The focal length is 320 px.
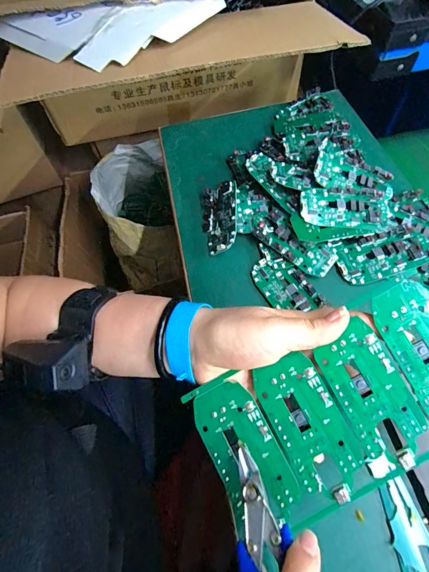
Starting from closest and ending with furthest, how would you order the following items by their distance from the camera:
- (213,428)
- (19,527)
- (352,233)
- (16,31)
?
(213,428)
(19,527)
(352,233)
(16,31)

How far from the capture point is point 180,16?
1.177 feet

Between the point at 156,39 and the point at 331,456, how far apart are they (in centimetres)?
46.6

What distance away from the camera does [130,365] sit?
276 mm

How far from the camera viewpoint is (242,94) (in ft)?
1.891

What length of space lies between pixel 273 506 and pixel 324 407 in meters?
0.072

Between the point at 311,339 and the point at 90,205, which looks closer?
the point at 311,339

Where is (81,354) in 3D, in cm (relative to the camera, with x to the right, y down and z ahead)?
(-9.3, 4.3, 25.1)

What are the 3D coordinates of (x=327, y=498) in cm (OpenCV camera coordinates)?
(7.7, 13.4, 24.8)

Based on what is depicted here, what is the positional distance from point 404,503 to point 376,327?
0.464ft

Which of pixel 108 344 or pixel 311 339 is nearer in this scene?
pixel 311 339

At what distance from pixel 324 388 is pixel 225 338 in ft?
0.263

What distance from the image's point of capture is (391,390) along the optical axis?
0.235m

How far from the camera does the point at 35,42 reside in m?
0.369

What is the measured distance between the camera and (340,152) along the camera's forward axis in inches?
14.17

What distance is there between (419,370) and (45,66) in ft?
1.642

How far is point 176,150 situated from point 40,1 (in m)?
0.260

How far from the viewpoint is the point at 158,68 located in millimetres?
341

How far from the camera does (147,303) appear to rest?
0.269 meters

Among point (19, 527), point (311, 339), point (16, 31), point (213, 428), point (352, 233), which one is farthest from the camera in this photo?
point (16, 31)

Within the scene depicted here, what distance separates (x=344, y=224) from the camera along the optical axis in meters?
0.338

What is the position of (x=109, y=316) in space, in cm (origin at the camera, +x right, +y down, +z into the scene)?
(-8.2, 1.9, 27.2)

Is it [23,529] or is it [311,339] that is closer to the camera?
[311,339]
